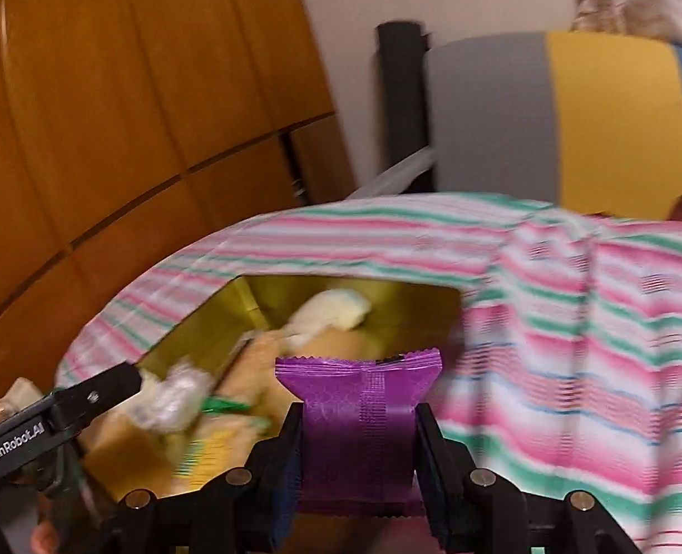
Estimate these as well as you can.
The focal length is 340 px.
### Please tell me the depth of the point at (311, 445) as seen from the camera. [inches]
3.8 inches

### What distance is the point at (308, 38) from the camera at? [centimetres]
115.1 centimetres

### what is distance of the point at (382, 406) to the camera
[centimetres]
9.9 centimetres

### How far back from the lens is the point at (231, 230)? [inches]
29.7 inches

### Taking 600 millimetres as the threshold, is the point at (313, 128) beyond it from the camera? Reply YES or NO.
YES

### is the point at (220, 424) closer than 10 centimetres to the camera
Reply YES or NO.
NO

